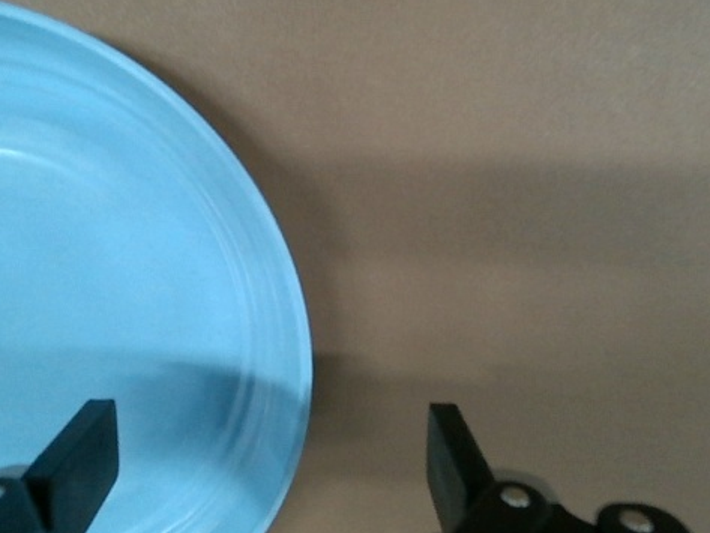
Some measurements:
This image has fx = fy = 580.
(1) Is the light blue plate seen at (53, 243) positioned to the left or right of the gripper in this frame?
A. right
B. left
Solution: B
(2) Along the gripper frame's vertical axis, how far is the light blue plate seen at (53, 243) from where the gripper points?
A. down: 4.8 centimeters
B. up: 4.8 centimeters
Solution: B
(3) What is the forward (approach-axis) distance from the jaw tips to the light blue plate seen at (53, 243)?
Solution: 1.4 centimeters.
